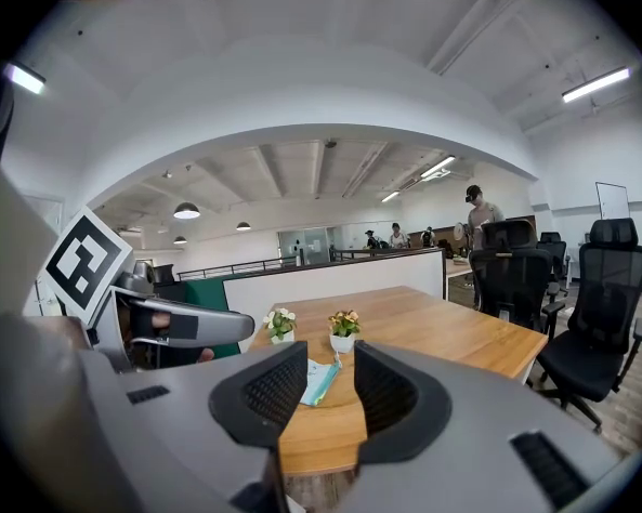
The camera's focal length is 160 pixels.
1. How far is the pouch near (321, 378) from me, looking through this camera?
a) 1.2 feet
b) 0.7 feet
a
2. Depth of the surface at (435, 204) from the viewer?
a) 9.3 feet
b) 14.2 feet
b
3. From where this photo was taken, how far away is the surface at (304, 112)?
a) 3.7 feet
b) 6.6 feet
a
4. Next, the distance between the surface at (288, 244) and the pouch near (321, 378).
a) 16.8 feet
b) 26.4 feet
a
